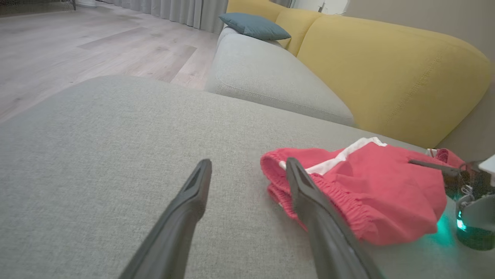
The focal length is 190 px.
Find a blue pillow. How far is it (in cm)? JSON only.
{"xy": [251, 25], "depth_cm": 148.3}
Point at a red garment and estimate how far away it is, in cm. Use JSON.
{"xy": [375, 202], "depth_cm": 17.3}
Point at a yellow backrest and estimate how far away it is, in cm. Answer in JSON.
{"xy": [406, 74], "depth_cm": 59.1}
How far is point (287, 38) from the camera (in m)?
1.73
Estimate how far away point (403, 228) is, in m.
0.18
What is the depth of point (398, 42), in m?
0.65
